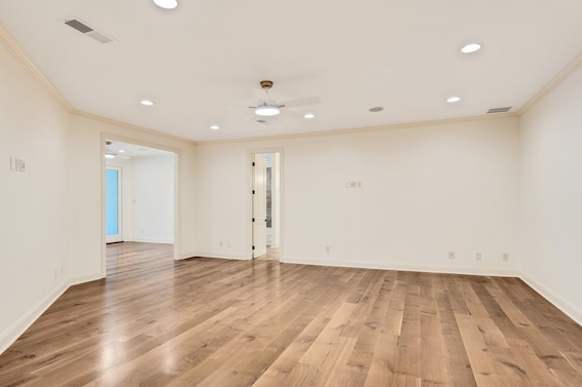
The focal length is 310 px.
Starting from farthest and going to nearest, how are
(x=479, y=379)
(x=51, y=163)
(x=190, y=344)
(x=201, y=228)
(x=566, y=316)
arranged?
(x=201, y=228)
(x=51, y=163)
(x=566, y=316)
(x=190, y=344)
(x=479, y=379)

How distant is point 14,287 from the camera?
2886mm

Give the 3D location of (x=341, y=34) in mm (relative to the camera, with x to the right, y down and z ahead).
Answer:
(429, -1336, 2616)

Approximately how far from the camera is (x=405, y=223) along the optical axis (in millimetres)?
5653

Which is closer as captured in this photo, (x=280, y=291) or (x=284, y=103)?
(x=284, y=103)

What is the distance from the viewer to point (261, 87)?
374cm

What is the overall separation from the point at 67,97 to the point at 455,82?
196 inches

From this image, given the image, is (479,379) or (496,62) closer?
(479,379)

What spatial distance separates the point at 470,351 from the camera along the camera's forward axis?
254 centimetres

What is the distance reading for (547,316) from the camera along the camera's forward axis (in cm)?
331

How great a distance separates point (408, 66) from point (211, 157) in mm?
5060

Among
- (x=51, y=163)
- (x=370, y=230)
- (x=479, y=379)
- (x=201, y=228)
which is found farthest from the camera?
(x=201, y=228)

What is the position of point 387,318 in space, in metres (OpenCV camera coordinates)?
(1.04, 1.35, 3.31)

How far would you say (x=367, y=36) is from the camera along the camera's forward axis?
2.65 m

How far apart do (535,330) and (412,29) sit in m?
3.04

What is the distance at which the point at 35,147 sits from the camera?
11.2ft

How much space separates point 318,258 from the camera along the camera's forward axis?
246 inches

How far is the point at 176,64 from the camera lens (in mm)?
3195

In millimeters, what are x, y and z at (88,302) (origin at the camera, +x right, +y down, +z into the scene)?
(-2517, 1360, 3864)

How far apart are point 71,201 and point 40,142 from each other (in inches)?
55.3

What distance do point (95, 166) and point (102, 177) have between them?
19 cm

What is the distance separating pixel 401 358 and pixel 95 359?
7.93 ft

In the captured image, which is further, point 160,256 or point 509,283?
point 160,256
